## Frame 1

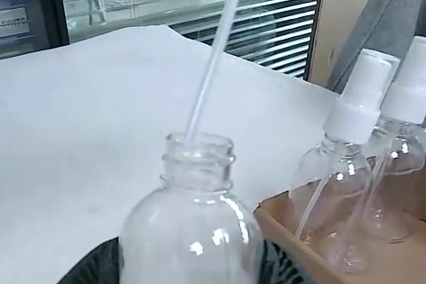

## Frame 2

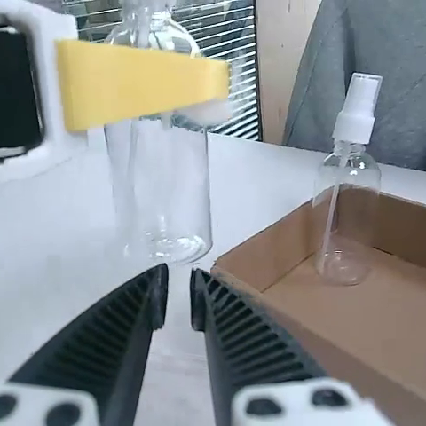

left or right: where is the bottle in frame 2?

right

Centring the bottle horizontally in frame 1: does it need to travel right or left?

left

